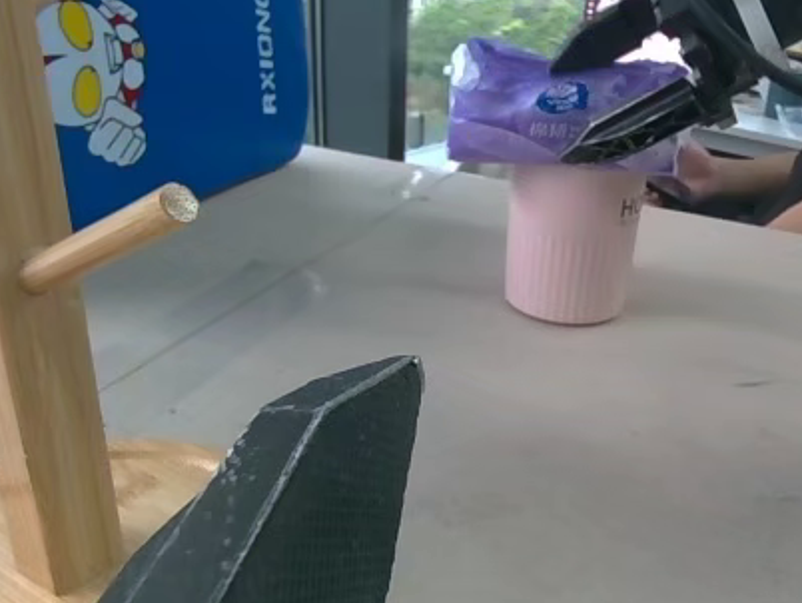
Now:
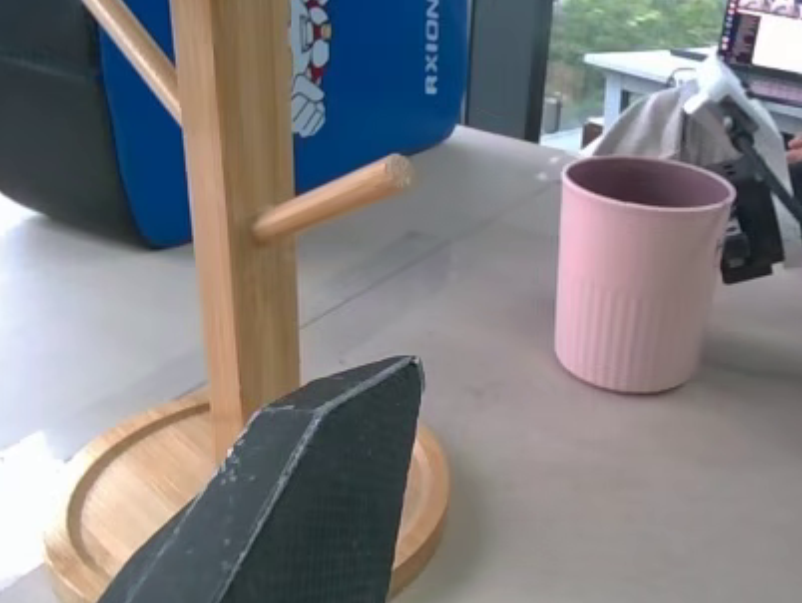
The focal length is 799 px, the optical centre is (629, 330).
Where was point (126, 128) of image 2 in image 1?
out of view
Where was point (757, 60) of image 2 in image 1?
hidden
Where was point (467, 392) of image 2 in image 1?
hidden
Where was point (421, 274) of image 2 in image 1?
[266, 306]
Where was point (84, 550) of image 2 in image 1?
out of view
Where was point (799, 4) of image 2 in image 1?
hidden
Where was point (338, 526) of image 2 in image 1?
on the gripper
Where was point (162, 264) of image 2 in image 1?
out of view
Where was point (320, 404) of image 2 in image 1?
on the gripper
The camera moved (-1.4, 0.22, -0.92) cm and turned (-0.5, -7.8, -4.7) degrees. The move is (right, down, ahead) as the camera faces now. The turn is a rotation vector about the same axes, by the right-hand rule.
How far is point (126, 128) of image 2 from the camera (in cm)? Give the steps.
In image 1: out of view, so can't triangulate
Depth by eye ~ 37.3 cm
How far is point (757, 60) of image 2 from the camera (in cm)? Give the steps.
In image 1: hidden, so can't triangulate
Depth by eye ~ 152.3 cm
